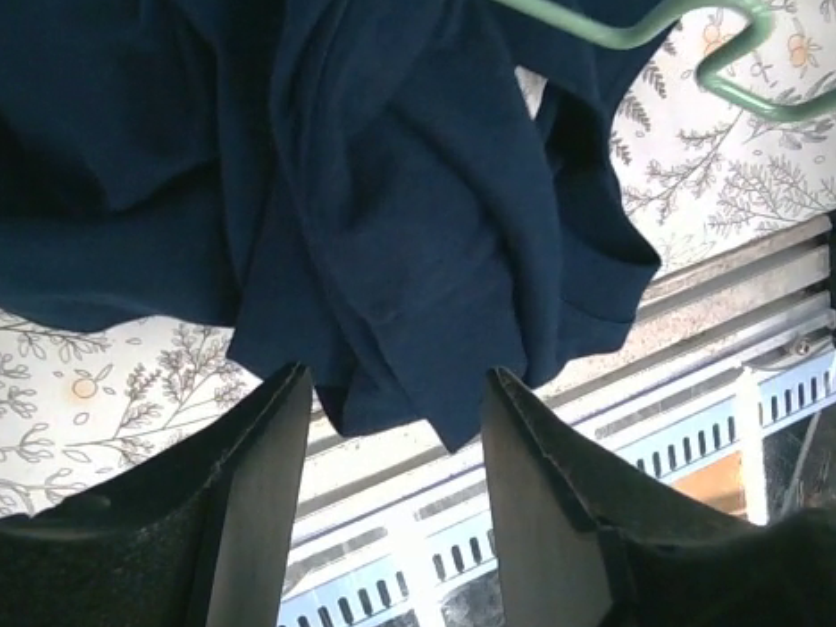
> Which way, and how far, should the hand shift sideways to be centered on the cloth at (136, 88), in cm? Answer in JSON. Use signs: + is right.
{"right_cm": -7.4}
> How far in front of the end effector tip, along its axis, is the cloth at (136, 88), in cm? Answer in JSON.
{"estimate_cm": 9.4}
